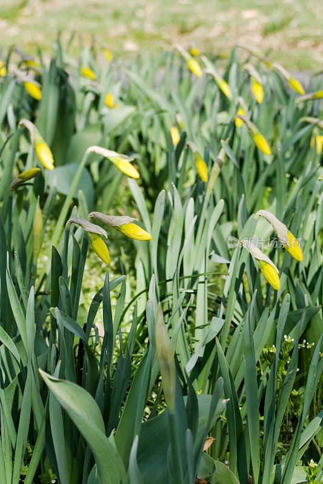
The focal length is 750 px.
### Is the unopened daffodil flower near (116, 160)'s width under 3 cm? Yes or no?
Yes

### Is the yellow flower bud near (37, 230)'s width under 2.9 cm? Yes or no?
Yes

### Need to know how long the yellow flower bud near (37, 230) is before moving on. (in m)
It comes to about 0.091 m.

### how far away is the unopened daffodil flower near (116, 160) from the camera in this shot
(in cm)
99.2 cm, roughly.

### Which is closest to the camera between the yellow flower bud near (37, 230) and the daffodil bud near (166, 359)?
The daffodil bud is the nearer one.

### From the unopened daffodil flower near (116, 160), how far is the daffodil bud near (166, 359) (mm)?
Best guess: 394 mm.

